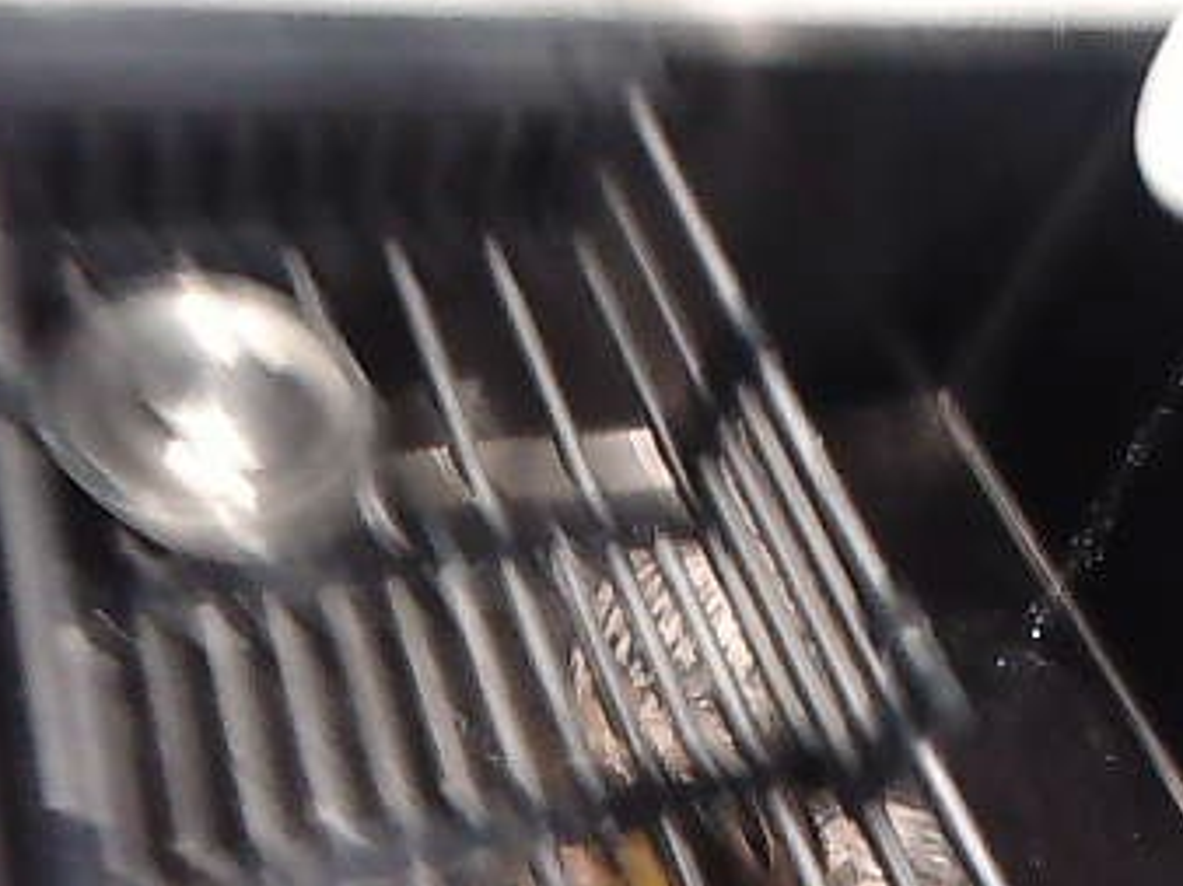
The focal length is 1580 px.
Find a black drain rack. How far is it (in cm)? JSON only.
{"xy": [526, 278], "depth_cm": 51.4}
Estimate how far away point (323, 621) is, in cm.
40.5
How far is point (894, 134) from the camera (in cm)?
58.3
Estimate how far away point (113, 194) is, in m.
0.449
